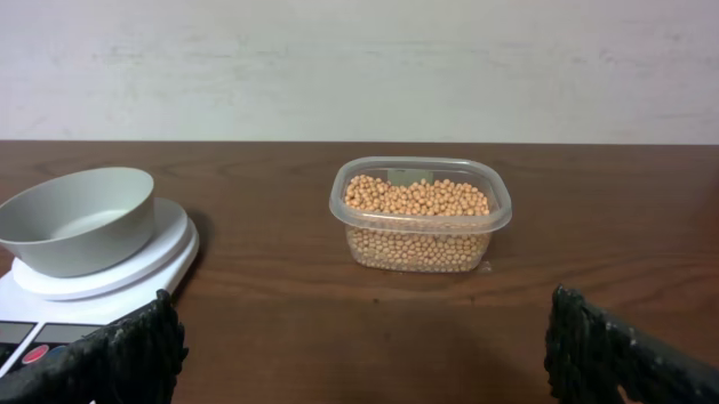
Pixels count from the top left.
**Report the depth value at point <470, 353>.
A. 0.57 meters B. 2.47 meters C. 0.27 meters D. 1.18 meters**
C.

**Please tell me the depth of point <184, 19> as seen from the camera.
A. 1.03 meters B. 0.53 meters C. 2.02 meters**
B.

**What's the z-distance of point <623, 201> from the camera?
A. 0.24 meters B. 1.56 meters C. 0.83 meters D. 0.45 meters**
D.

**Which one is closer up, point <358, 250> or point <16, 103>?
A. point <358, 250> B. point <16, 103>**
A.

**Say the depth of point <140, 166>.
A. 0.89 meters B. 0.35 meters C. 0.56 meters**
C.

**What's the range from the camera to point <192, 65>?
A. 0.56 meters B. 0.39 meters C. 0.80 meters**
A.

